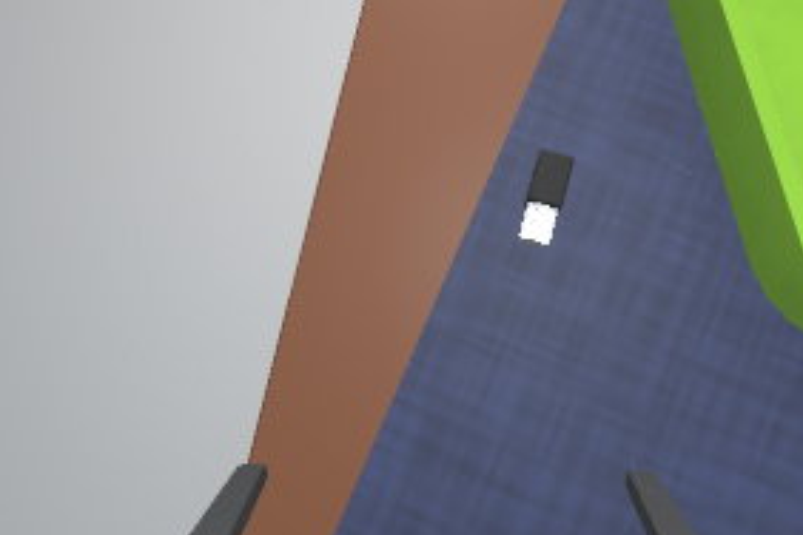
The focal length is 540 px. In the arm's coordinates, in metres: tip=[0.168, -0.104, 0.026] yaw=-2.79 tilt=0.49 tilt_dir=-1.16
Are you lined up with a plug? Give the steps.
Plug: pixel (545, 197)
Spot straight below the gripper: (453, 430)
Gap right in the image ≈ 0.035 m
Gap up in the image ≈ 0.090 m
Image right, in the arm's axes = (cos(yaw), sin(yaw)) = (cos(-2.79), sin(-2.79)) = (-0.939, -0.344)
Image up, in the arm's axes = (-sin(yaw), cos(yaw)) = (0.344, -0.939)
Move = gap right × image right + gap up × image up = 0.035 × (-0.939, -0.344) + 0.090 × (0.344, -0.939) = (-0.002, -0.097) m
New position = tip + move = (0.168, -0.104) + (-0.002, -0.097) = (0.166, -0.201) m
Distance to move = √((-0.002)² + (-0.097)²) = 0.097 m
Lined up (within 0.02 m)? 0.097 ≥ 0.02, so no
